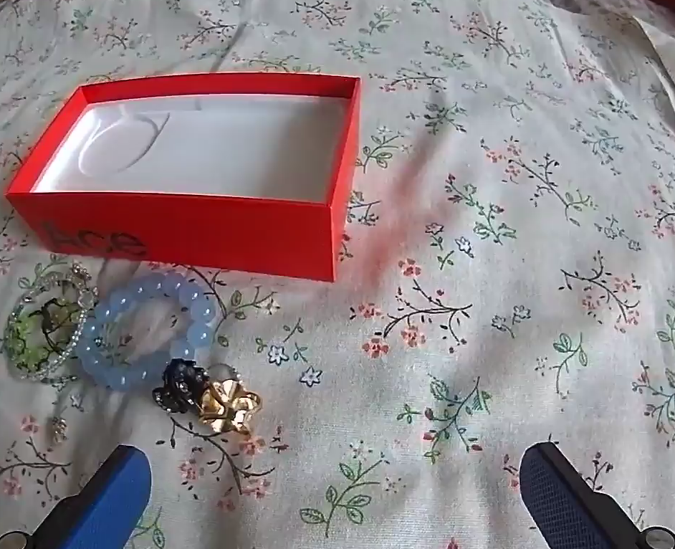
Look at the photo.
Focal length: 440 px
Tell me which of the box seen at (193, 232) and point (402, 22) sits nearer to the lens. the box seen at (193, 232)
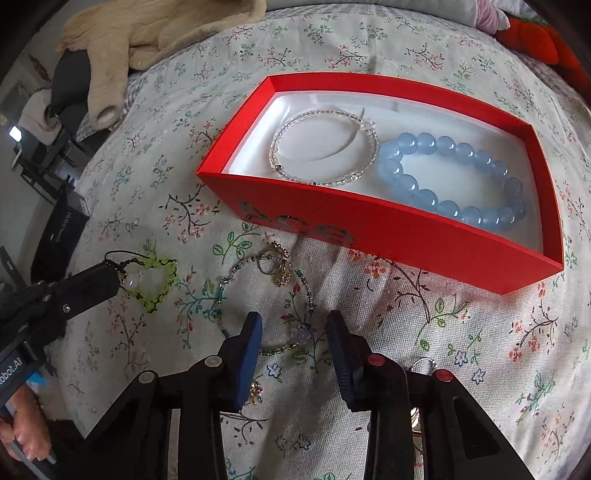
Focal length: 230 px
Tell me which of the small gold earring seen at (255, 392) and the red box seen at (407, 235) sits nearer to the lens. the red box
